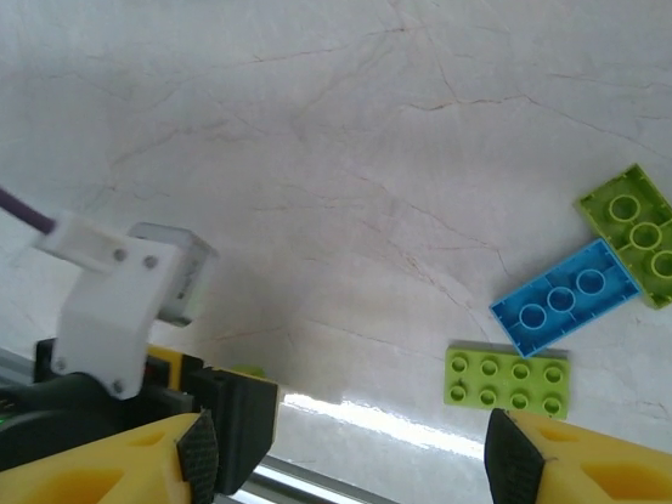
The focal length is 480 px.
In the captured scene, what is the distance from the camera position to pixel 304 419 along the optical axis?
305 millimetres

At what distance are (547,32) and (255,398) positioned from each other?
0.814 feet

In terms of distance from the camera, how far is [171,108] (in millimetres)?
344

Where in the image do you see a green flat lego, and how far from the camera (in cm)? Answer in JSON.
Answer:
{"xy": [507, 380], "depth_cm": 25.3}

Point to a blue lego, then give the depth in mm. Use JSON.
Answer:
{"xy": [564, 312], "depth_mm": 232}

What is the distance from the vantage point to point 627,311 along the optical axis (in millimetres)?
243

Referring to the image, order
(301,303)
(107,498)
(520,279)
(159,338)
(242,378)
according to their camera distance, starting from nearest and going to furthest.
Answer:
1. (107,498)
2. (242,378)
3. (520,279)
4. (301,303)
5. (159,338)

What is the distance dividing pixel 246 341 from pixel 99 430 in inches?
5.45

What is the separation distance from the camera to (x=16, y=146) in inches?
15.66

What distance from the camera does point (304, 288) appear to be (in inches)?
12.05

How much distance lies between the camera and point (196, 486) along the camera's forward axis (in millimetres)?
83

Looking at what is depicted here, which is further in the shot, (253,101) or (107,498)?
(253,101)

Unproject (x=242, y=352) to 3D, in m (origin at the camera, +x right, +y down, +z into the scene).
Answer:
(-0.063, 0.068, 0.321)

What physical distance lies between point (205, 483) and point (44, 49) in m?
0.422

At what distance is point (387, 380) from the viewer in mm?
287

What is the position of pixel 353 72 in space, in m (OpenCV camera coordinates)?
(0.011, -0.111, 0.296)

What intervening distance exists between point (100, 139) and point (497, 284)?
12.11 inches

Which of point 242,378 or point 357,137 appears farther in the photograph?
point 357,137

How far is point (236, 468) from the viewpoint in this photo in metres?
0.227
